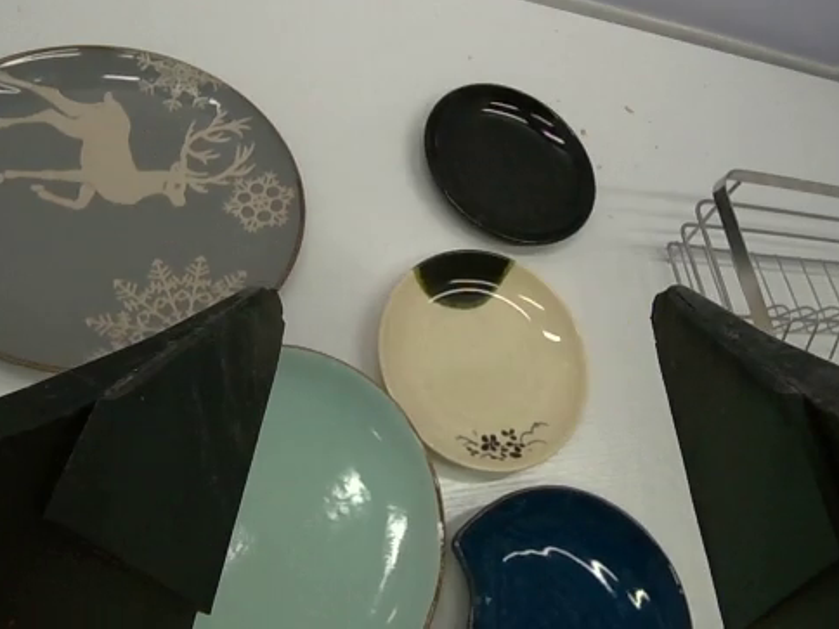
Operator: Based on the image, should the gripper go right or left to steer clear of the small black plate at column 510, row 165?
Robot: left
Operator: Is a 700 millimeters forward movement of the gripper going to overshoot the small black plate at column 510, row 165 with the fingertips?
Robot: Yes.
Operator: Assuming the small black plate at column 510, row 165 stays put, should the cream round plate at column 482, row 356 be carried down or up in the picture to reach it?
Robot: up
